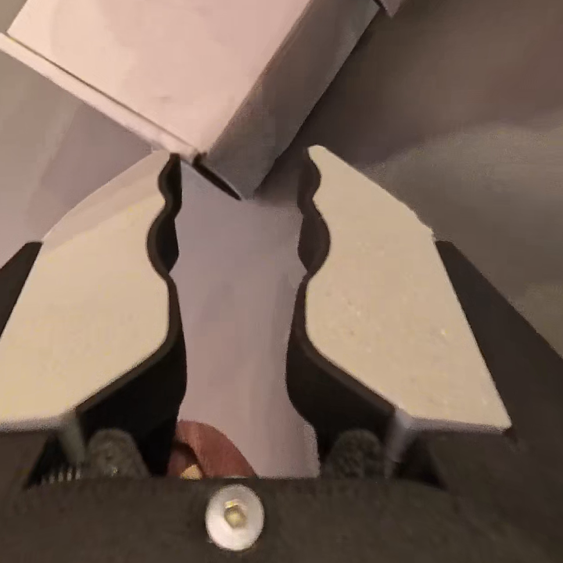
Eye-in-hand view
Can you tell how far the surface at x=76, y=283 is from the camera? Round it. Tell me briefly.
The surface at x=76, y=283 sits about 0.08 m away.
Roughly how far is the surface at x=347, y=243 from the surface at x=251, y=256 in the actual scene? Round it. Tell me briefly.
0.11 m or so.
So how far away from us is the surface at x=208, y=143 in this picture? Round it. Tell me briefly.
The surface at x=208, y=143 sits about 0.14 m away.
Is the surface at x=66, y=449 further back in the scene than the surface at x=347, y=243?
No
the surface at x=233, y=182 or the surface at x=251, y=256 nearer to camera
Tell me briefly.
The surface at x=233, y=182 is closer.
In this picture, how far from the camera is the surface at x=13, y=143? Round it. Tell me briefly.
Approximately 0.22 m.
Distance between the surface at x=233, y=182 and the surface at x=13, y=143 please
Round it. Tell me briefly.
roughly 0.14 m
